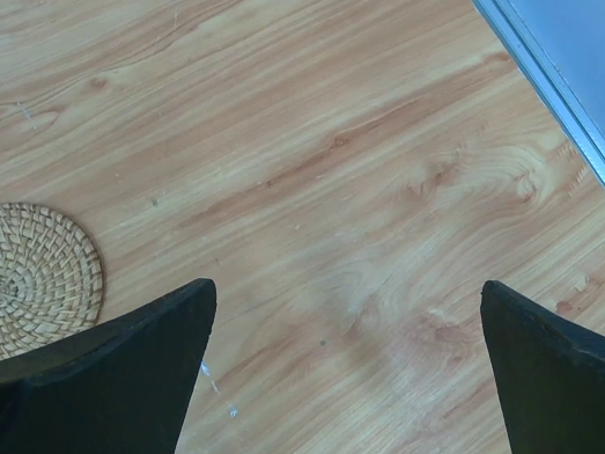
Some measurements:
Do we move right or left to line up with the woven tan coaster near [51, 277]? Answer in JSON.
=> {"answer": "left"}
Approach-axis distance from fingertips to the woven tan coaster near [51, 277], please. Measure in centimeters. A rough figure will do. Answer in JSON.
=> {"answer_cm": 7}
